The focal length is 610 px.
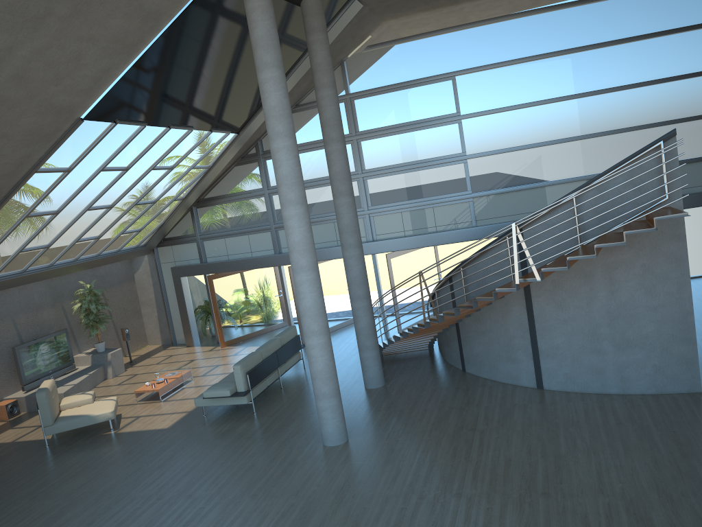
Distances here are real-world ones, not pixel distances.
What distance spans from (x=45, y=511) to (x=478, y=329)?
699 centimetres

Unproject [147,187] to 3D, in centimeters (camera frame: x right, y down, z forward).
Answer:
(-438, -163, 1306)

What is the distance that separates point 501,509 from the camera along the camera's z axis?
21.0ft

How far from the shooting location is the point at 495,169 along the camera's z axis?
13.7 meters

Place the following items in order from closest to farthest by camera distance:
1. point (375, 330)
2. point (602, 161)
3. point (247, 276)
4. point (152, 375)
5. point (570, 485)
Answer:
point (570, 485) < point (375, 330) < point (602, 161) < point (152, 375) < point (247, 276)

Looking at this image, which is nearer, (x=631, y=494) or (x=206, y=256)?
(x=631, y=494)

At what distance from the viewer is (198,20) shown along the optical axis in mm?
8700

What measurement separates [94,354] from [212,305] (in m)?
3.11

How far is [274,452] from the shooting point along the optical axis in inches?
348

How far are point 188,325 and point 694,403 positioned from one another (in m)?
12.6

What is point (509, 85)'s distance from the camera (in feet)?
44.0

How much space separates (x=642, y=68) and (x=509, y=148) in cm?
322

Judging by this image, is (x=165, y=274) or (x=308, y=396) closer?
(x=308, y=396)

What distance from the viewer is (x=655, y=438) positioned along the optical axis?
7367 millimetres

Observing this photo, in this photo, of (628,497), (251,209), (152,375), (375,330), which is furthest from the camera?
(251,209)

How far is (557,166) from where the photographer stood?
13.5m

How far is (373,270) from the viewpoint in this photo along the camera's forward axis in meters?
26.4

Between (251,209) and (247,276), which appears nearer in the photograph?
(251,209)

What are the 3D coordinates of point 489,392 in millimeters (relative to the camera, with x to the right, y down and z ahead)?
(2226, 2071, 9797)

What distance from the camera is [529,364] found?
9610 mm

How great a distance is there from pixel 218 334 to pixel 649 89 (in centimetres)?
1183

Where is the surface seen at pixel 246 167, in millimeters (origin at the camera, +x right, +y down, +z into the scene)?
(-2663, -2436, 15483)

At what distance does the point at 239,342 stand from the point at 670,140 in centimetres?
1175
